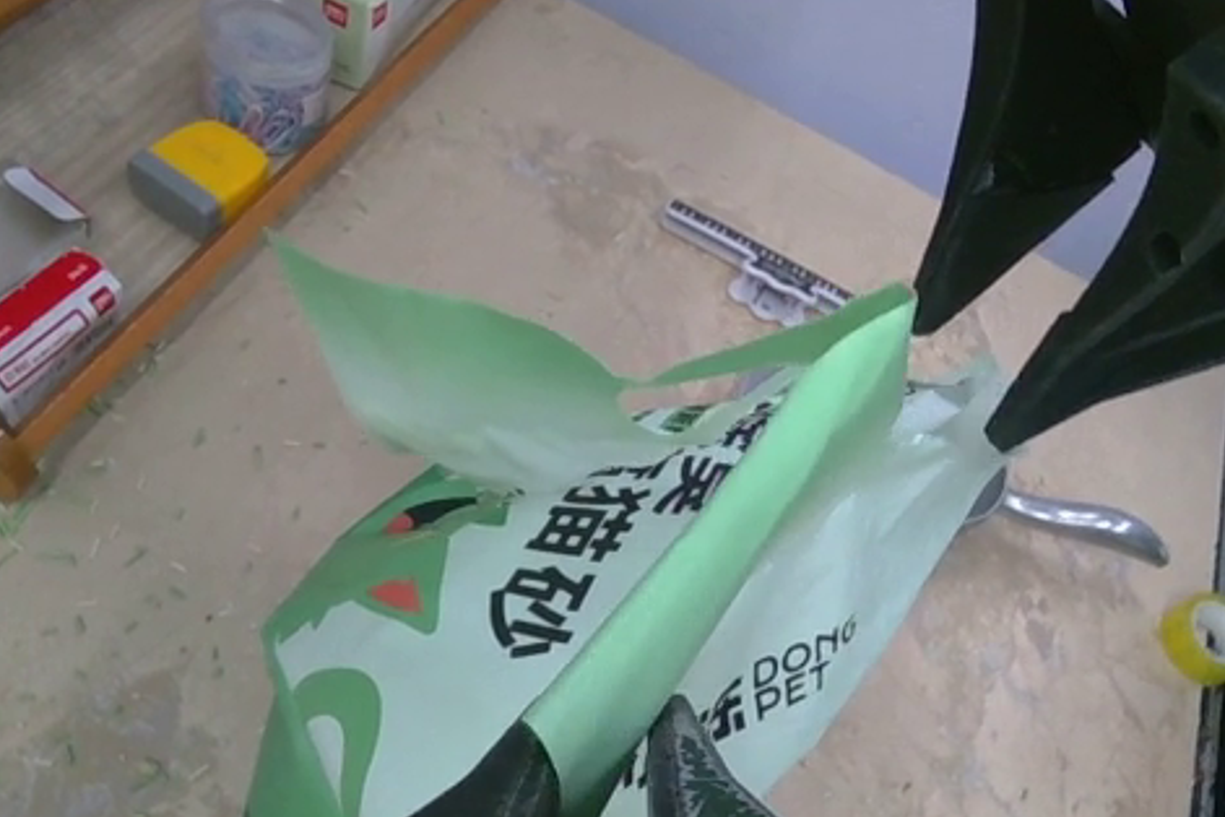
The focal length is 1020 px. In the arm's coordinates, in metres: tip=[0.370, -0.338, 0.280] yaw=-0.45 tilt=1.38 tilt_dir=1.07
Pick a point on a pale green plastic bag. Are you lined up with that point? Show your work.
Pale green plastic bag: at (672, 604)
Spot straight below the gripper: (610, 717)
Error right in the image ~ 0.004 m
Error up in the image ~ 0.008 m
Image right, in the arm's axes = (cos(yaw), sin(yaw)) = (cos(-0.45), sin(-0.45)) = (0.900, -0.435)
Image up, in the arm's axes = (-sin(yaw), cos(yaw)) = (0.435, 0.900)
Move = error right * image right + error up * image up = 0.004 * (0.900, -0.435) + 0.008 * (0.435, 0.900) = (0.007, 0.005) m
Target = tip + move = (0.370, -0.338) + (0.007, 0.005) = (0.377, -0.333) m
Length of the move = sqrt(0.007**2 + 0.005**2) = 0.009 m
Lined up (within 0.02 m)? 0.009 < 0.02, so yes
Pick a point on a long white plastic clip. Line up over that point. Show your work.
Long white plastic clip: at (771, 284)
Spot straight below the gripper: (610, 717)
Error right in the image ~ 0.135 m
Error up in the image ~ 0.356 m
Image right, in the arm's axes = (cos(yaw), sin(yaw)) = (cos(-0.45), sin(-0.45)) = (0.900, -0.435)
Image up, in the arm's axes = (-sin(yaw), cos(yaw)) = (0.435, 0.900)
Move = error right * image right + error up * image up = 0.135 * (0.900, -0.435) + 0.356 * (0.435, 0.900) = (0.276, 0.262) m
Target = tip + move = (0.370, -0.338) + (0.276, 0.262) = (0.646, -0.076) m
Length of the move = sqrt(0.276**2 + 0.262**2) = 0.381 m
Lined up before moving (within 0.02 m)? 0.381 >= 0.02, so no
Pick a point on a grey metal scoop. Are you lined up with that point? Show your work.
Grey metal scoop: at (1106, 526)
Spot straight below the gripper: (610, 717)
Error right in the image ~ 0.293 m
Error up in the image ~ 0.209 m
Image right, in the arm's axes = (cos(yaw), sin(yaw)) = (cos(-0.45), sin(-0.45)) = (0.900, -0.435)
Image up, in the arm's axes = (-sin(yaw), cos(yaw)) = (0.435, 0.900)
Move = error right * image right + error up * image up = 0.293 * (0.900, -0.435) + 0.209 * (0.435, 0.900) = (0.355, 0.061) m
Target = tip + move = (0.370, -0.338) + (0.355, 0.061) = (0.725, -0.277) m
Length of the move = sqrt(0.355**2 + 0.061**2) = 0.360 m
Lined up (within 0.02 m)? 0.360 >= 0.02, so no
